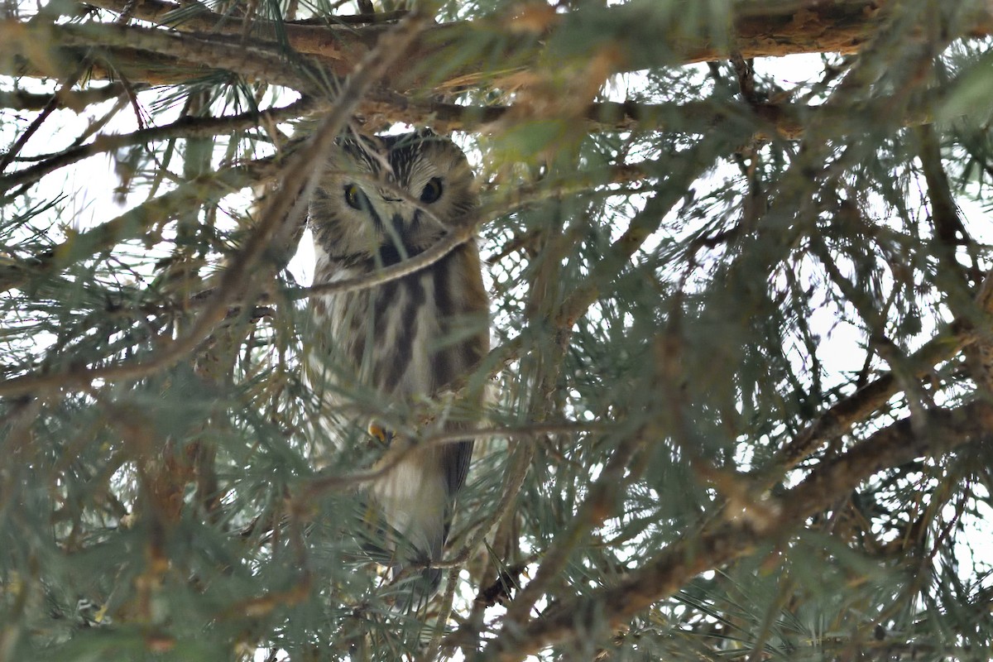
Estimate the distance from the camera to pixel [824, 22]. Answer: 49 centimeters.
Estimate the distance from the camera to the owl @ [399, 314]. Answer: 66 centimeters.
Estimate the distance from the camera to pixel [715, 550]. Answer: 39 centimeters.
Estimate the distance from the camera to pixel [663, 1]. Answer: 35 centimeters.
Estimate the distance from the camera to pixel [353, 40]. Answer: 51 centimeters.
